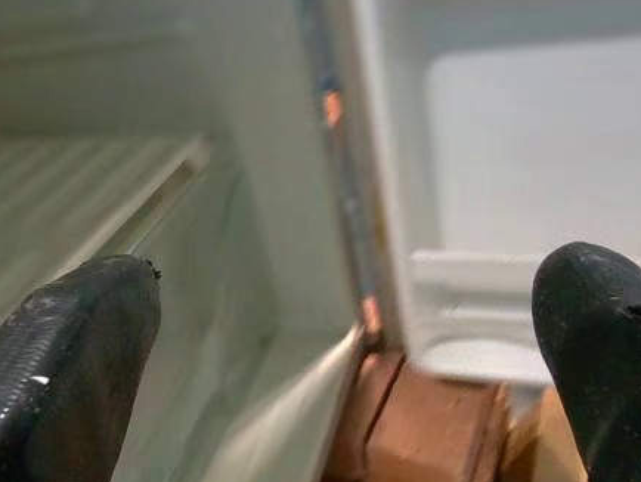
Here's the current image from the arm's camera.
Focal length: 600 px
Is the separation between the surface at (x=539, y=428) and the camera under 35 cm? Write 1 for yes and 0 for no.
0

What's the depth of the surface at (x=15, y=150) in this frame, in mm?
around 504 mm

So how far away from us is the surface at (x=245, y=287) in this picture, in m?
around 0.563 m

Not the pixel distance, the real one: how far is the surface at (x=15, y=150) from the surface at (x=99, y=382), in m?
around 0.498 m

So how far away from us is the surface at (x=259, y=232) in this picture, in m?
around 0.573 m

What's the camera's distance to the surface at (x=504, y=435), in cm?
around 70.2 cm

